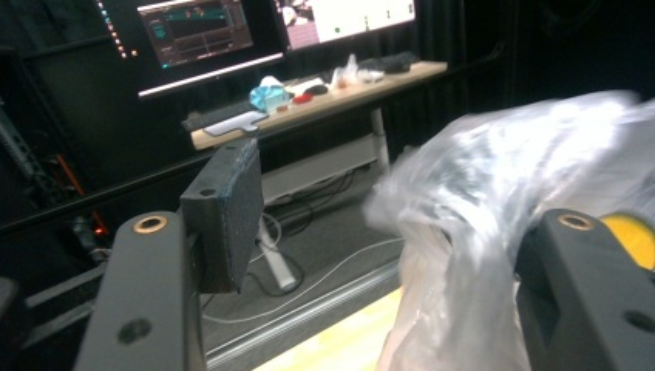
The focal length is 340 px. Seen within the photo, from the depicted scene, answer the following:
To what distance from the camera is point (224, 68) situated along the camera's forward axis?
4.499 ft

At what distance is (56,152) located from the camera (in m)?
1.507

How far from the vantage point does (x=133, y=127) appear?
1549mm

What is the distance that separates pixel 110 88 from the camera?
146.6cm

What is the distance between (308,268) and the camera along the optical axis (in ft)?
5.161

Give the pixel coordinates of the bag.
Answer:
[526, 155]

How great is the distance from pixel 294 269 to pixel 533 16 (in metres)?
1.415

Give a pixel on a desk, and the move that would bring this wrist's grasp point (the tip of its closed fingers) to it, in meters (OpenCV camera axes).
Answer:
[323,96], offset (-0.022, -0.331, 1.149)

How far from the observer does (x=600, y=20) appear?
1059mm

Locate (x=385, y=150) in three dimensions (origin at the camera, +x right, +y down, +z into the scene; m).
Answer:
(0.306, -0.190, 1.800)

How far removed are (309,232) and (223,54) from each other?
960 millimetres

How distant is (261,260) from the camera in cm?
168.0

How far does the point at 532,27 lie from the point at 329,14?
78.8 centimetres

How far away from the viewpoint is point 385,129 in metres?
2.251

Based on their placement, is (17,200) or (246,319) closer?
(17,200)

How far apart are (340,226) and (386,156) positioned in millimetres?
452

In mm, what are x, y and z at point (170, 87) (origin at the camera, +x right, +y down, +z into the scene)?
(-615, -386, 1304)
